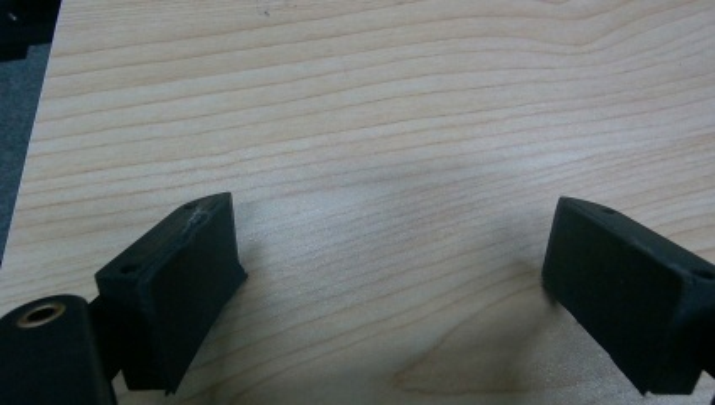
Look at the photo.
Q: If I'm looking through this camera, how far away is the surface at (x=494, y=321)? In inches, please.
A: Depth: 3.8 inches.
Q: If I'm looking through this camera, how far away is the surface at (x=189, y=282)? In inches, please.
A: Depth: 2.7 inches.
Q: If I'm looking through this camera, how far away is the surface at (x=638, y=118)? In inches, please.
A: Depth: 4.9 inches.
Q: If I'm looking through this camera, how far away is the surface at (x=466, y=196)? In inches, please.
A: Depth: 4.4 inches.
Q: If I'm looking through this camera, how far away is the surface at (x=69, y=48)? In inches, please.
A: Depth: 5.4 inches.
